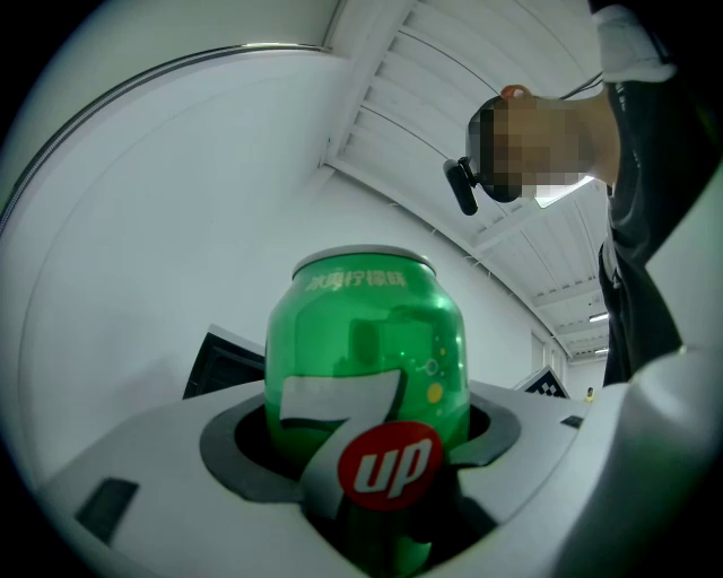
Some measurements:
How far away does the spot at pixel <340, 202> sit from the point where this was shot?
152 centimetres
How far away does the spot at pixel <481, 228> sit from the point where this was shot?
176 centimetres
How far away does the spot at pixel <498, 326> sit from the point where this was shot?
195 centimetres
How far away does the spot at pixel <337, 149> sit from the point where this was shot?
135 centimetres
How far away does the spot at pixel <279, 226> sit from the point where this was shot?
120 centimetres
How far away does the spot at pixel <330, 213> sit from the point where this was shot?
144 centimetres
What's the depth to the spot at pixel <476, 256>?
190 centimetres
How far apart, point to point, are the spot at pixel <476, 256> and the spot at pixel <498, 326>?
103 centimetres
